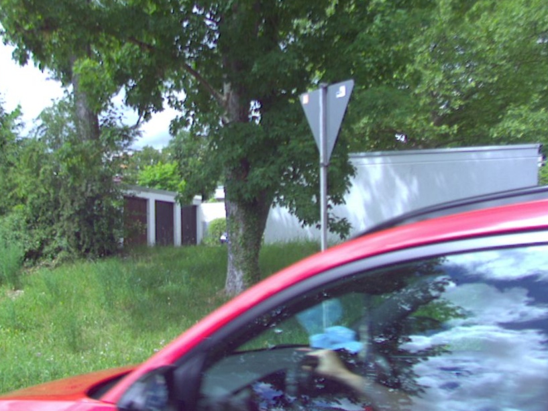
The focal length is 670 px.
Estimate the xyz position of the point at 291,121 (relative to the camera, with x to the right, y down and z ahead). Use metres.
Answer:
(0.21, -1.23, 10.56)

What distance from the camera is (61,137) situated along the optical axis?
13.5 meters

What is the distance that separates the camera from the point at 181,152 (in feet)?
185

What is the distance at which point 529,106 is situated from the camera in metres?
27.1

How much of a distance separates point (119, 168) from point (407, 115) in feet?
23.4

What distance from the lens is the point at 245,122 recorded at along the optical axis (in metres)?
10.2

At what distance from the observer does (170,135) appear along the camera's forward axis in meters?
12.9

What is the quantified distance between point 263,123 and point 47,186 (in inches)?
199

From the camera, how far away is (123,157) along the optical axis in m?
13.7

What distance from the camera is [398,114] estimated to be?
9.52m

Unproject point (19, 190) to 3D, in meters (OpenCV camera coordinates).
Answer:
(-5.31, -0.36, 13.38)

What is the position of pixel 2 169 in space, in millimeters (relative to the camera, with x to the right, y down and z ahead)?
(-6990, -965, 16452)

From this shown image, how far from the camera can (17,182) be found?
14.0m

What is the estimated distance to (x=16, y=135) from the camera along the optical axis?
16268mm
